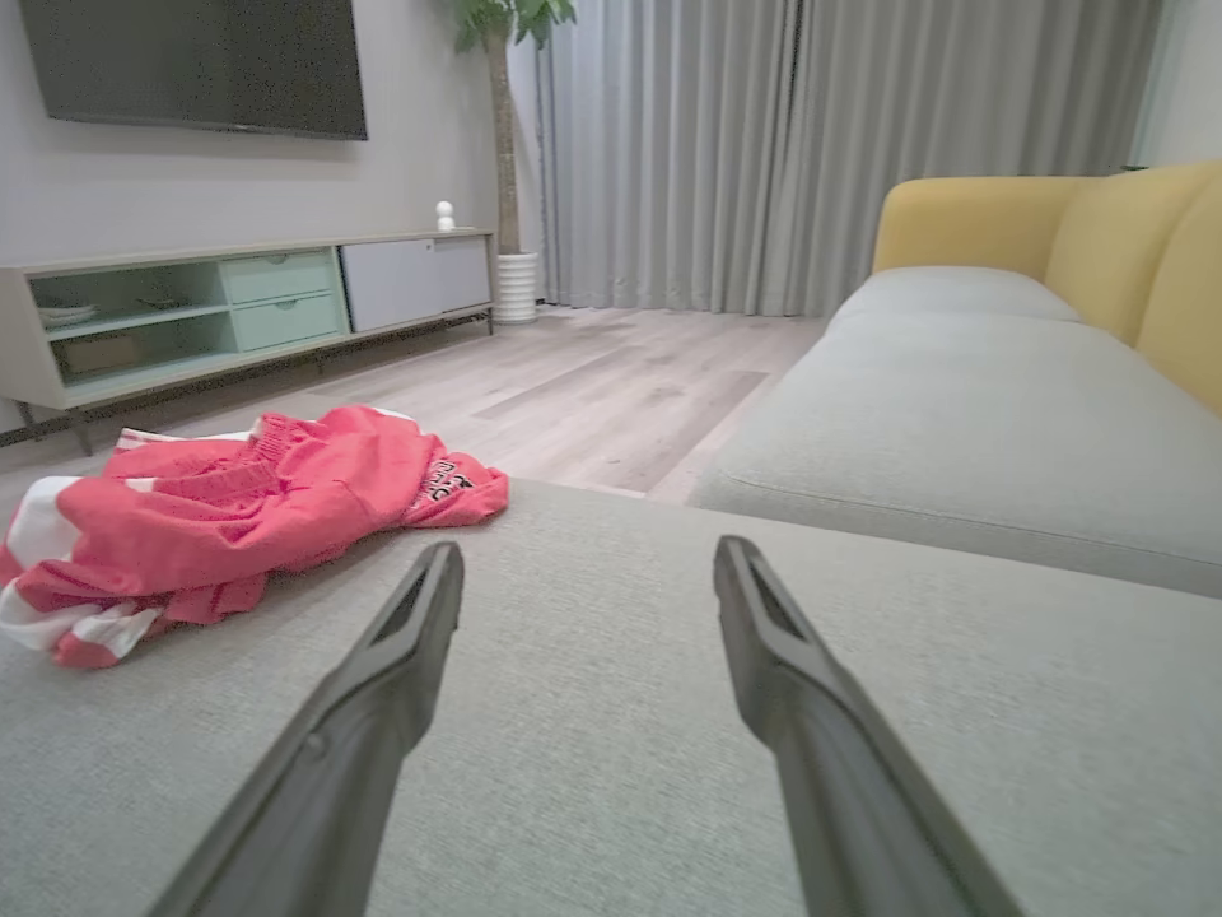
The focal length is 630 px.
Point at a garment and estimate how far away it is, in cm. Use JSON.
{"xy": [140, 549], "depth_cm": 30.1}
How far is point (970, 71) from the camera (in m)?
2.813
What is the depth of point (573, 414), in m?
1.967
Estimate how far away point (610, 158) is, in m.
3.712
